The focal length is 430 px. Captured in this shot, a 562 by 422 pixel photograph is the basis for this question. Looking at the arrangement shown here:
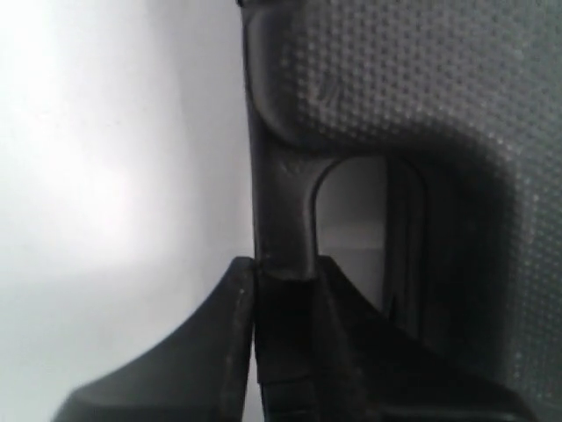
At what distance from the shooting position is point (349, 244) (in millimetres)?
140

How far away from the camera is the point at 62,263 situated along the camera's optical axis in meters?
0.133

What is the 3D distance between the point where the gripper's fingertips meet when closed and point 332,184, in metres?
0.040

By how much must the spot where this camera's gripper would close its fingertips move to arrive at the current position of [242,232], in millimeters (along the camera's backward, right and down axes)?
(-16, -13, -19)

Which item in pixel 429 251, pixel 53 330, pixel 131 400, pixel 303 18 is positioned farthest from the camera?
pixel 53 330

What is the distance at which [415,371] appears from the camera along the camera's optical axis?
0.064 m

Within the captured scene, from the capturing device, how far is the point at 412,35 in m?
0.074

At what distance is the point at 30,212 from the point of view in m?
0.128

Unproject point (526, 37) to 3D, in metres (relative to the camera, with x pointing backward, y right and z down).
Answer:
(-0.076, 0.043, -0.027)

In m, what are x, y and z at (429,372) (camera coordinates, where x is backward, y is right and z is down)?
(-0.064, 0.022, 0.026)

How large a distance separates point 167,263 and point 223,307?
5.4 centimetres

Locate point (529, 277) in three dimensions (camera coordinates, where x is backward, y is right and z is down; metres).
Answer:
(-0.089, 0.051, 0.017)

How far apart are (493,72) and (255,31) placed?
0.043 meters

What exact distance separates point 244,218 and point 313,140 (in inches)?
2.37

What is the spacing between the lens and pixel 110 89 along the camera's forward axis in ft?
0.397

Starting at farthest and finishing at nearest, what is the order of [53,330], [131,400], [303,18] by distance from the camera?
[53,330] > [303,18] > [131,400]

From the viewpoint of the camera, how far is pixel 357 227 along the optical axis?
0.452 feet

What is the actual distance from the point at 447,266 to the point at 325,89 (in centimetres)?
5.1

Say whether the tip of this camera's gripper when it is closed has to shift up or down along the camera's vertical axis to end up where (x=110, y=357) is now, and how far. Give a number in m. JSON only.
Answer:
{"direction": "down", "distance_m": 0.023}

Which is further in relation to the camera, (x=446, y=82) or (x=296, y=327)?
(x=296, y=327)

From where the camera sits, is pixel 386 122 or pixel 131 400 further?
pixel 386 122

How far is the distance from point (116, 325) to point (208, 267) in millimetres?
36

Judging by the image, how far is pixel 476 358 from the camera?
0.318 ft

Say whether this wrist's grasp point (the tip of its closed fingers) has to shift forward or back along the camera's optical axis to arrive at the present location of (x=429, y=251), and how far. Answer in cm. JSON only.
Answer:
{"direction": "back", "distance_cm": 1.8}

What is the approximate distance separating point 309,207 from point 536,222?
0.046 metres

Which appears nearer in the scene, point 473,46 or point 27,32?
point 473,46

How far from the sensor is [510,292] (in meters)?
0.090
